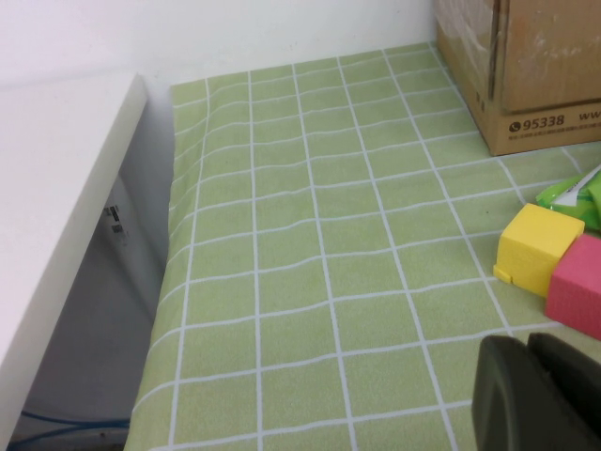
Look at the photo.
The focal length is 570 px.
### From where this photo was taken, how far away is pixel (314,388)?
about 32.5 centimeters

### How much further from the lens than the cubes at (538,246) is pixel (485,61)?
about 8.9 centimeters

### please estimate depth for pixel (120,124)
about 57.9 centimeters

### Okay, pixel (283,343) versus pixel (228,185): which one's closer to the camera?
pixel (283,343)

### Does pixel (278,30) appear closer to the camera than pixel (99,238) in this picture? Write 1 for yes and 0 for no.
1

